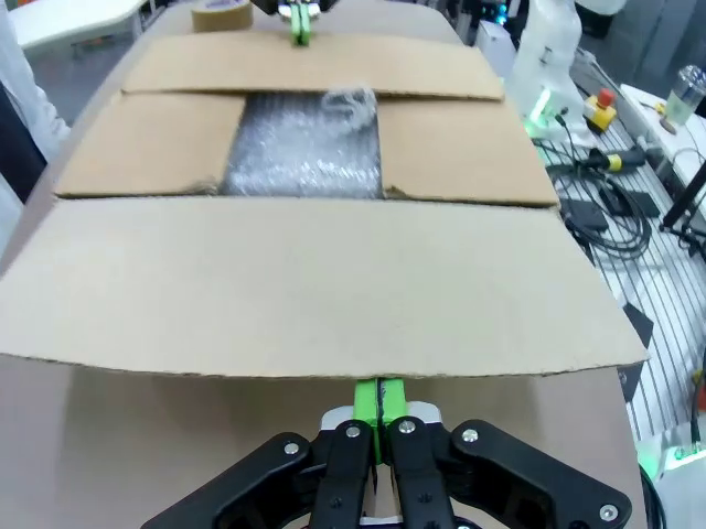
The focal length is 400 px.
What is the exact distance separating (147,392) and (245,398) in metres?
0.074

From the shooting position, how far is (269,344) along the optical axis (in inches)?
5.78

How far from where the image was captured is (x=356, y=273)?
182mm

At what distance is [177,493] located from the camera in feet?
0.709

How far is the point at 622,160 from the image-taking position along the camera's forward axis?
66.9 centimetres

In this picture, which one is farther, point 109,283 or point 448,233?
point 448,233

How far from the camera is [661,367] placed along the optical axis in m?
0.455

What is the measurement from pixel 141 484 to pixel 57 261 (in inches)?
6.13

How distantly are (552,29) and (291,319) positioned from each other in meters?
0.744

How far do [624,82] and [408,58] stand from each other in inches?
137.98

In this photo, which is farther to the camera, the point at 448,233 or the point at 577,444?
the point at 577,444

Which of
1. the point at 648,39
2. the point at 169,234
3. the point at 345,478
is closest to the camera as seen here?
the point at 345,478

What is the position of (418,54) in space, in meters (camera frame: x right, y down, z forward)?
(0.067, -0.212, 0.354)

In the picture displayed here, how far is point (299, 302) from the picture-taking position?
16.5 cm

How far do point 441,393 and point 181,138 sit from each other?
262 mm

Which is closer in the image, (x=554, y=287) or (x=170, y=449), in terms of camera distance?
(x=554, y=287)

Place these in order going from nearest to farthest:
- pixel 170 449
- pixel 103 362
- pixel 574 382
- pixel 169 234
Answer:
pixel 103 362
pixel 169 234
pixel 170 449
pixel 574 382

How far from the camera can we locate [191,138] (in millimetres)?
259

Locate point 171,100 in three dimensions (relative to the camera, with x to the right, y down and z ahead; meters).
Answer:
(-0.147, -0.137, 0.284)

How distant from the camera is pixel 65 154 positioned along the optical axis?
38.7 centimetres

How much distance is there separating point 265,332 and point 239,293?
0.082ft

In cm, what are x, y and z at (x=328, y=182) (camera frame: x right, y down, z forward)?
(-1.6, -6.1, 27.6)

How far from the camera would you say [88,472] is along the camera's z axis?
21.1 cm
